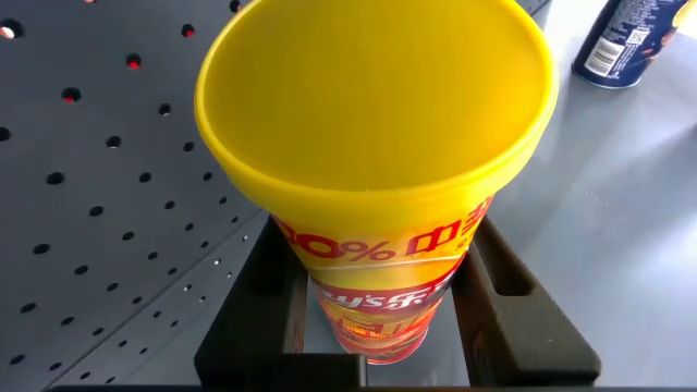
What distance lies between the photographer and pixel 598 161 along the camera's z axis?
0.32 meters

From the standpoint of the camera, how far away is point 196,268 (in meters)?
0.26

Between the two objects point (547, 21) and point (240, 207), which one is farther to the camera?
point (547, 21)

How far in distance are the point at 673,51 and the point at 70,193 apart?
0.58m

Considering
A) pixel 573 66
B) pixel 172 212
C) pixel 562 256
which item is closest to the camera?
pixel 172 212

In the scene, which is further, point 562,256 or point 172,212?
point 562,256

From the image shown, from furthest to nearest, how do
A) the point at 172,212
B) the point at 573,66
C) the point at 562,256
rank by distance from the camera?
the point at 573,66 → the point at 562,256 → the point at 172,212

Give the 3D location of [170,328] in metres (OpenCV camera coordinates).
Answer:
(-0.135, 0.096, 0.270)

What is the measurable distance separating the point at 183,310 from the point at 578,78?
18.00 inches

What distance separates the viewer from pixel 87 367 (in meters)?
0.23

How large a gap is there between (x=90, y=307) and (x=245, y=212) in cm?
11.0

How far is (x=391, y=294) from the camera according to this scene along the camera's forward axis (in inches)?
3.31

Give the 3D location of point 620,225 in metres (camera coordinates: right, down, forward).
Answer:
(0.218, 0.018, 0.281)

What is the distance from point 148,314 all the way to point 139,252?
59 mm

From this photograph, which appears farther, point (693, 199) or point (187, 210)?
point (693, 199)

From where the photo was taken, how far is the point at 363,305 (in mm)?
91

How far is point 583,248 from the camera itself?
27.4cm

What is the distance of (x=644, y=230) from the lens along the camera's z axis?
0.910 ft

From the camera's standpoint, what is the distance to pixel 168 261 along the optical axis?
0.784ft

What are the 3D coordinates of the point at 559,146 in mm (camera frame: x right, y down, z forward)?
(202, -54, 336)

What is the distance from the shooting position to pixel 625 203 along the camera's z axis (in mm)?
293

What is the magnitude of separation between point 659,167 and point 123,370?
468 millimetres

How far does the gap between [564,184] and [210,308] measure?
1.049 ft
